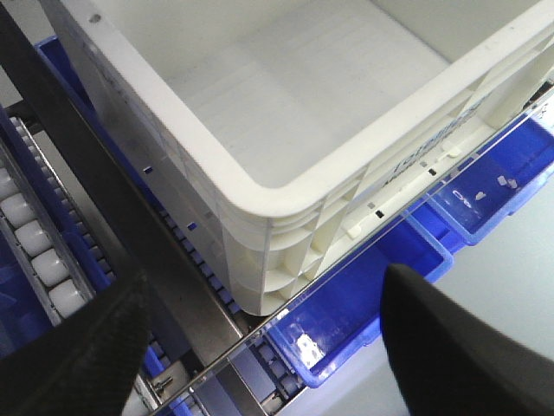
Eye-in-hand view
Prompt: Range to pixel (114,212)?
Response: about 40.8 cm

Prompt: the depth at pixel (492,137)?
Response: about 46.1 cm

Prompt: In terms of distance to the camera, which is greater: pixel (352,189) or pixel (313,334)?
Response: pixel (313,334)

